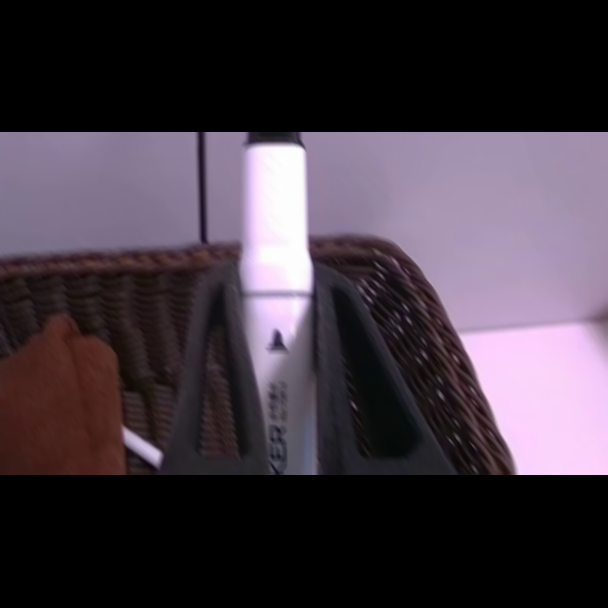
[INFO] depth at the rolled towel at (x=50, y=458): 25.7 centimeters
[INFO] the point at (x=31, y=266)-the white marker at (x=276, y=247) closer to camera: the white marker at (x=276, y=247)
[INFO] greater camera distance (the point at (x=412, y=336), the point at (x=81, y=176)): the point at (x=412, y=336)
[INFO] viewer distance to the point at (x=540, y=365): 43.0 centimeters
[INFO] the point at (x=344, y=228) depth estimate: 33.2 centimeters
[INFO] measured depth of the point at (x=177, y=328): 33.7 centimeters
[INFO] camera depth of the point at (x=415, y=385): 31.3 centimeters
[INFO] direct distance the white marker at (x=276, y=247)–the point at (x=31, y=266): 21.9 centimeters
